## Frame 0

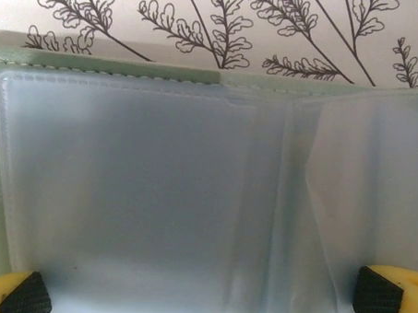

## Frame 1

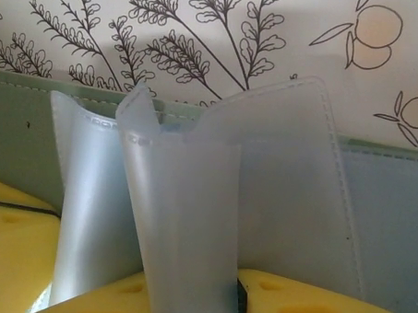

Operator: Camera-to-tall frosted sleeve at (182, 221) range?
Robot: Looks like 7.8 centimetres.
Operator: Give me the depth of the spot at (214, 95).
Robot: Approximately 8.9 centimetres.
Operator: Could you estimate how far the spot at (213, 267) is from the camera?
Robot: Estimated at 8.1 centimetres.
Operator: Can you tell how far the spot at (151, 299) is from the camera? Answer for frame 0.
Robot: About 9.3 centimetres.
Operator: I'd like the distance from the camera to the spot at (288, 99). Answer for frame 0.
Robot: Close to 8.4 centimetres.
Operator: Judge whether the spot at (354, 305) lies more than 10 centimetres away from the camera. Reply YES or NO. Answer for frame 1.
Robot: NO
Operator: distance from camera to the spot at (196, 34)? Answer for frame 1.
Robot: It's about 8.8 centimetres away.
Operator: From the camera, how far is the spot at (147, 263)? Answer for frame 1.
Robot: That's 7.9 centimetres.
